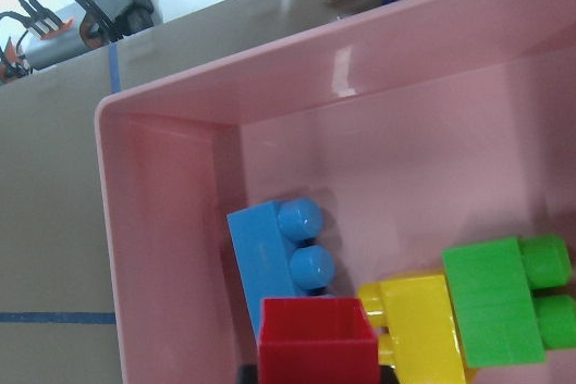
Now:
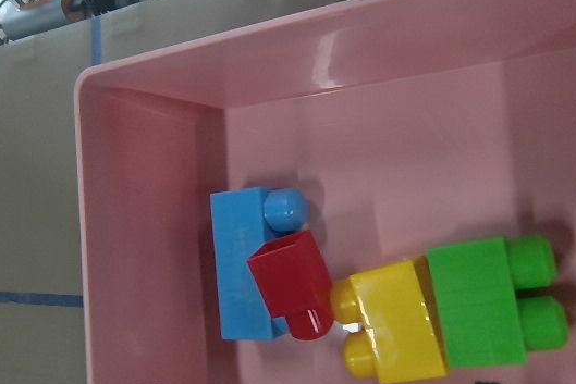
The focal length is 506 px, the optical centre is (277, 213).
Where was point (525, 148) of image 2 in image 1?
[535, 147]
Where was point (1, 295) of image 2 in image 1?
[39, 314]
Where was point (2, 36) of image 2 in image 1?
[27, 66]
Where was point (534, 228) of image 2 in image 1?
[549, 227]
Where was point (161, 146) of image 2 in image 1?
[180, 165]
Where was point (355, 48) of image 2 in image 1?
[358, 62]
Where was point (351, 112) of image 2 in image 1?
[361, 122]
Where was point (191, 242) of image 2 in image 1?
[214, 255]
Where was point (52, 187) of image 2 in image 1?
[81, 209]
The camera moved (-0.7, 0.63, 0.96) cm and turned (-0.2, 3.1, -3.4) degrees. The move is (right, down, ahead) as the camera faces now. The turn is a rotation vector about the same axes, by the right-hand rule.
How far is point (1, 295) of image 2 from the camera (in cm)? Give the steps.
Match in image 1: (39, 314)
Lens distortion: small
With the camera's turn undone = (39, 314) rotated by (0.2, -3.1, 3.4) degrees = (-1, 299)
Parallax in y = 299 - 295 = 4 px, too small to triangulate
Estimated depth ≈ 48.1 cm
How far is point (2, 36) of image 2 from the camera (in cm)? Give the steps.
Match in image 1: (27, 66)
Lens distortion: small
With the camera's turn undone = (27, 66) rotated by (0.2, -3.1, 3.4) degrees = (1, 44)
Parallax in y = 44 - 36 = 8 px, too small to triangulate
Estimated depth ≈ 56.8 cm
